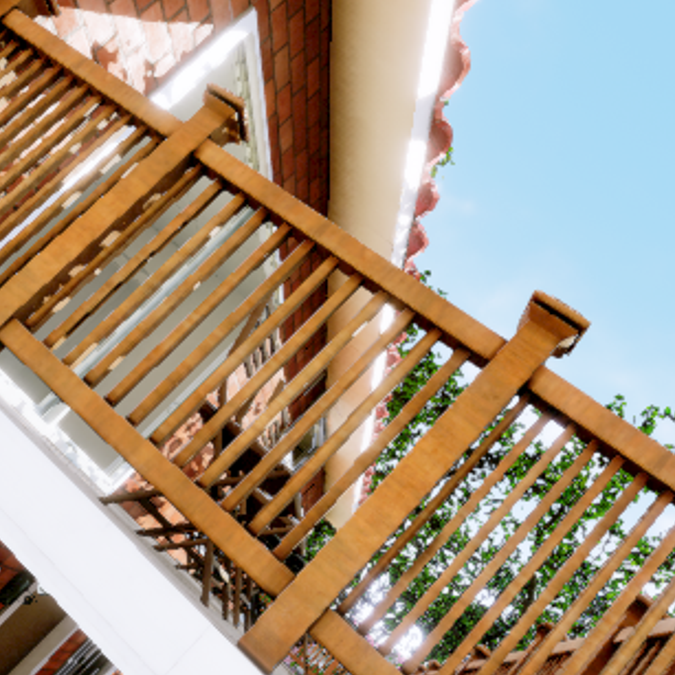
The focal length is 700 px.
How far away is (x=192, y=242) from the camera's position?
192 centimetres

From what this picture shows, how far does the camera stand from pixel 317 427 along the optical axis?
9516mm

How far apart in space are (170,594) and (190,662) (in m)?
0.14

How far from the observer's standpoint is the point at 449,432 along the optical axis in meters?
1.65

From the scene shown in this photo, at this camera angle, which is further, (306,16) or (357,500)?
(357,500)

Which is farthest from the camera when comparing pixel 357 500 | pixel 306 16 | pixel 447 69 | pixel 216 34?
pixel 357 500

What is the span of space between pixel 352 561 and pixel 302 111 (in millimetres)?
3508

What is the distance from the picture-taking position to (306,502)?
12.1m

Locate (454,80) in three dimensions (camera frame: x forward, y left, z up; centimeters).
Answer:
(436, -61, 142)

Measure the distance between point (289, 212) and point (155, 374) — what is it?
21.4 ft

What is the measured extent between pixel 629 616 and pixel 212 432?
181 cm

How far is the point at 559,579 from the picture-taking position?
1.53m

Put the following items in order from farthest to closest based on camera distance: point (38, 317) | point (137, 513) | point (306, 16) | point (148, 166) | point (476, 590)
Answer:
point (137, 513) → point (306, 16) → point (148, 166) → point (38, 317) → point (476, 590)

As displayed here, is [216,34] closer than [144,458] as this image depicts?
No

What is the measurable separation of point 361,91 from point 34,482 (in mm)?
3474

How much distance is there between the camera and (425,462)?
1610mm

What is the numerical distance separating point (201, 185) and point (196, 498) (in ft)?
19.6

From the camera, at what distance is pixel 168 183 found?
202cm

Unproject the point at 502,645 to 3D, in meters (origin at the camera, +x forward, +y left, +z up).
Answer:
(1.46, -0.33, -0.64)

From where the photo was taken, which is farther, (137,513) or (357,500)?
(357,500)

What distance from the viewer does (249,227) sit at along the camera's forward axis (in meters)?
1.94

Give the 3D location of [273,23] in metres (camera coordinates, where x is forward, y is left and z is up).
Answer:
(3.76, 0.36, 1.56)

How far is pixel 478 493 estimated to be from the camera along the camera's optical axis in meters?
1.61
